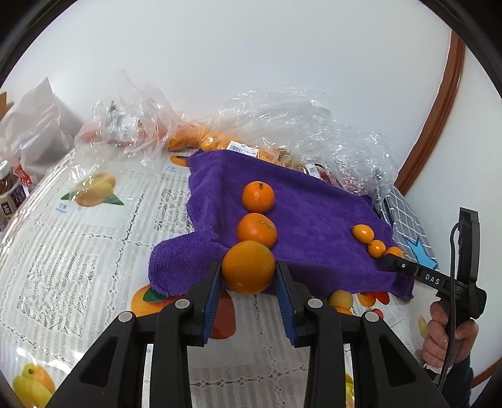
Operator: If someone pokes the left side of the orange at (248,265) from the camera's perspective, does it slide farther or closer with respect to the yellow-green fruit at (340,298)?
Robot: closer
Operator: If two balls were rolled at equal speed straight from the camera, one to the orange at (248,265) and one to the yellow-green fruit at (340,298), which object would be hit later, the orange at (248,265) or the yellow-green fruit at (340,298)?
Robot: the yellow-green fruit
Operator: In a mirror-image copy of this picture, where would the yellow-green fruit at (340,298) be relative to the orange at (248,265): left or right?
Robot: left
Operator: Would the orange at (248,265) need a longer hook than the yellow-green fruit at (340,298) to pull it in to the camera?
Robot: no
